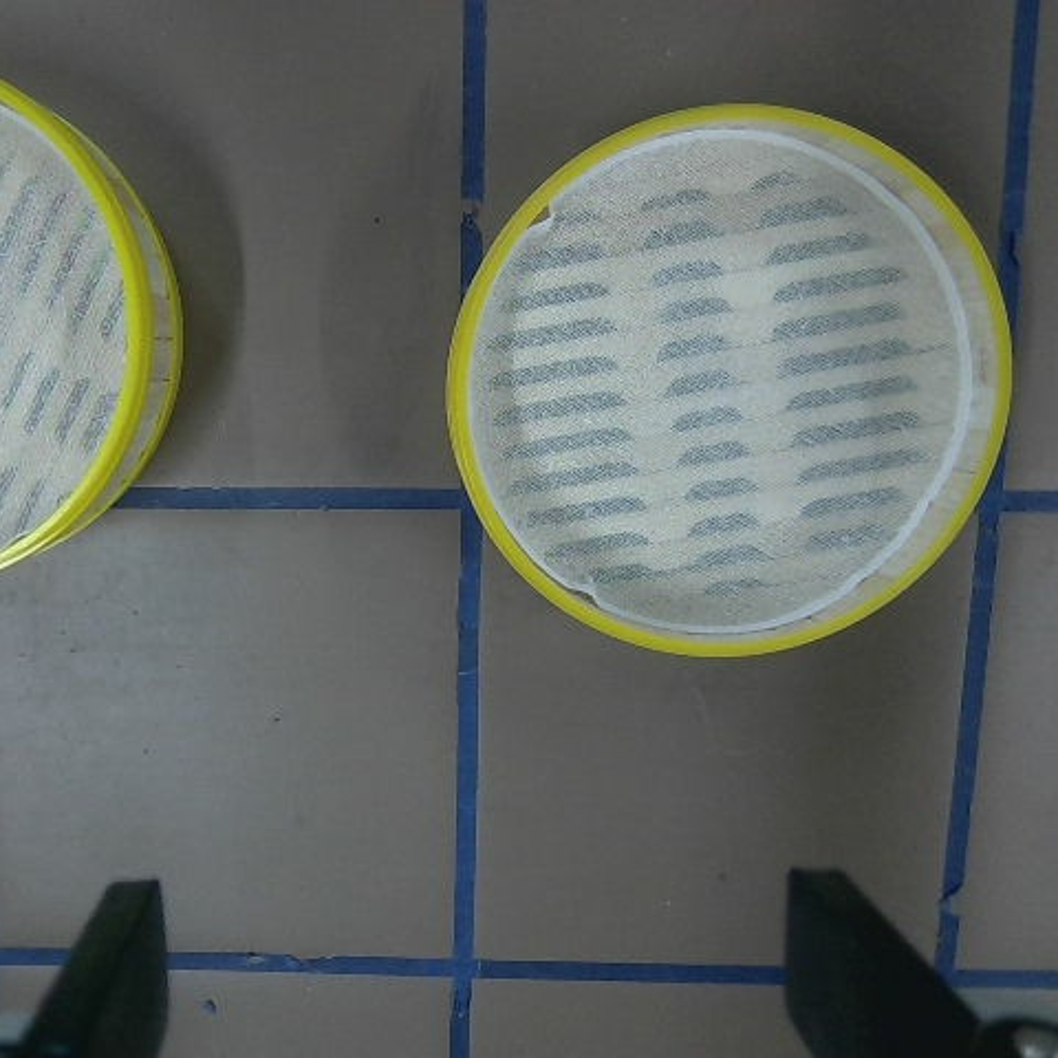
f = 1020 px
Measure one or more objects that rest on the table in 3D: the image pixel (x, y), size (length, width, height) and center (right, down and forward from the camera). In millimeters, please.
- round yellow-rimmed container: [730, 380]; [216, 215, 58]; [77, -59, 451] mm

